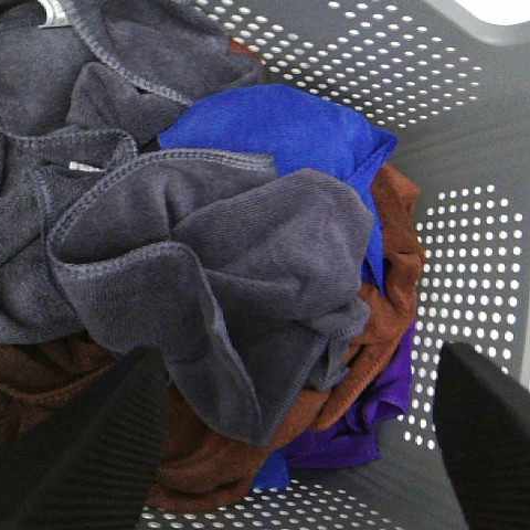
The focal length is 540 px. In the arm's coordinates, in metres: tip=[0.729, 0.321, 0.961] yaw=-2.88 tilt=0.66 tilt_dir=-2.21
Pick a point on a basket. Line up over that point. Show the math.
Basket: pixel (520, 122)
Going straight down, the gripper lands at: (136, 321)
Offset right in the image ≈ 0.216 m
Offset up in the image ≈ 0.110 m
Image right, in the arm's axes = (cos(yaw), sin(yaw)) = (cos(-2.88), sin(-2.88)) = (-0.966, -0.259)
Image up, in the arm's axes = (-sin(yaw), cos(yaw)) = (0.259, -0.966)
Move = offset right * image right + offset up * image up = 0.216 * (-0.966, -0.259) + 0.110 * (0.259, -0.966) = (-0.180, -0.162) m
New position = tip + move = (0.729, 0.321) + (-0.180, -0.162) = (0.549, 0.159) m
Distance to move = sqrt((-0.180)^2 + (-0.162)^2) = 0.242 m
Lined up before the move (within 0.02 m)? 0.242 >= 0.02, so no
